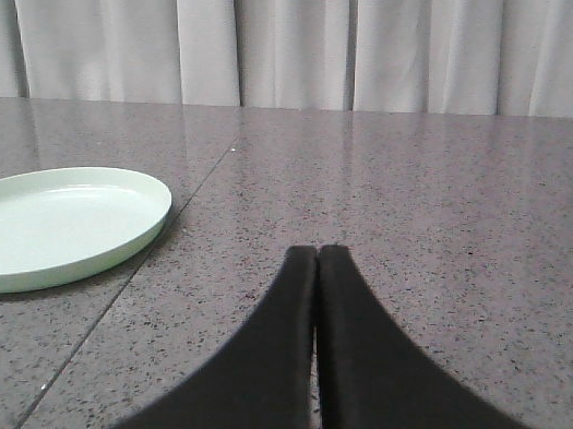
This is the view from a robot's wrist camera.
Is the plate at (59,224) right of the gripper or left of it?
Left

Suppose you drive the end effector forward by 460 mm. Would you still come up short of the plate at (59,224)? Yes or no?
No

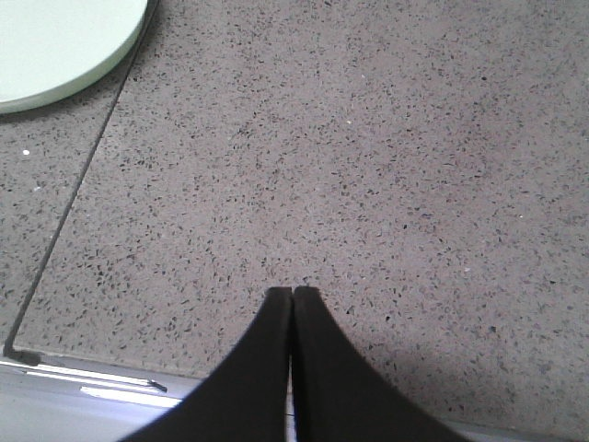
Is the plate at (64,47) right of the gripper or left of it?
Left

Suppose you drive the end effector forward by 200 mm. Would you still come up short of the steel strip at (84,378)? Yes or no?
No

